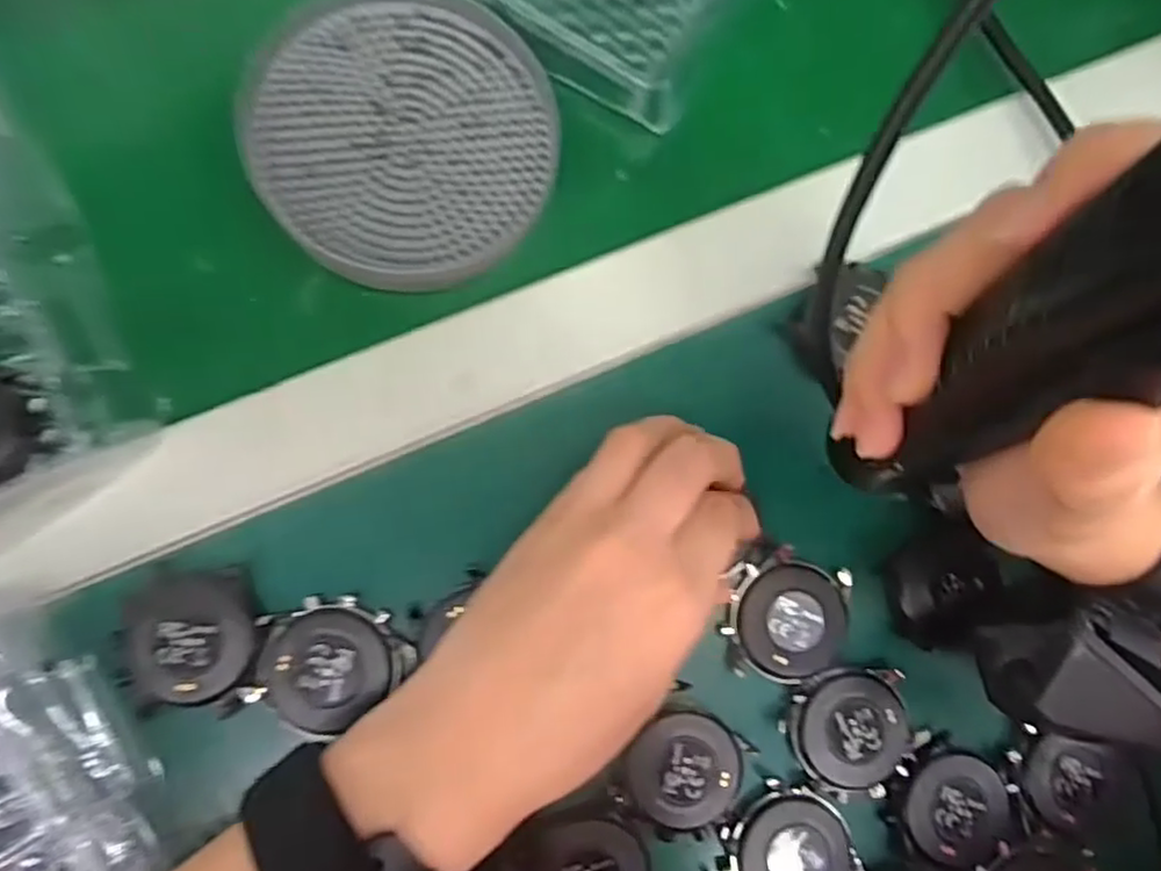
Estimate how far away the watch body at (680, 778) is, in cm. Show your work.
Endpoints: (616, 770), (745, 770)
Real size: about 4.8 cm
Size in pixels = 745 - 616 = 129 px
Focal length: about 750 px
Distance = focal length * real size / size in pixels = 750 * 4.8 / 129 = 27.9 cm
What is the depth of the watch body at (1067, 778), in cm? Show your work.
Endpoints: (1023, 766), (1118, 788)
Real size: about 3.8 cm
Size in pixels = sqrt((1118 - 1023)^2 + (788 - 766)^2) = 98 px
Distance = focal length * real size / size in pixels = 750 * 3.8 / 98 = 29.1 cm
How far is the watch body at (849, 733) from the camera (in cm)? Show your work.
Endpoints: (783, 728), (912, 728)
Real size: about 5.0 cm
Size in pixels = 912 - 783 = 129 px
Distance = focal length * real size / size in pixels = 750 * 5.0 / 129 = 29.1 cm
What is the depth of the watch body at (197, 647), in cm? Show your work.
Endpoints: (117, 639), (259, 639)
Real size: about 4.9 cm
Size in pixels = 259 - 117 = 142 px
Distance = focal length * real size / size in pixels = 750 * 4.9 / 142 = 25.9 cm
